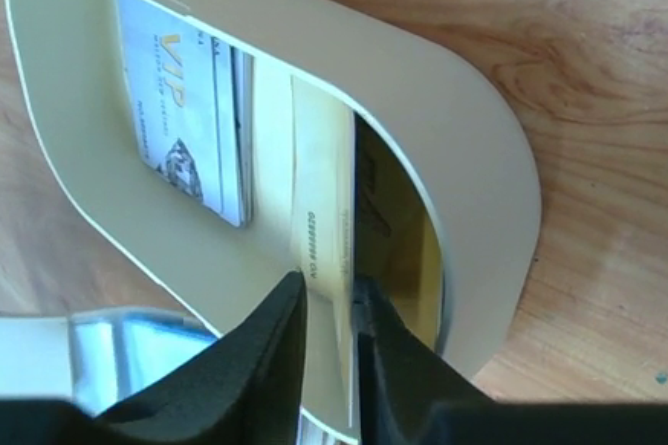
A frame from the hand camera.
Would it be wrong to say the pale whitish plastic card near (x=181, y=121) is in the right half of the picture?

yes

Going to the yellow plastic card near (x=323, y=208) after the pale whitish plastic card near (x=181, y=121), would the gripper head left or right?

right

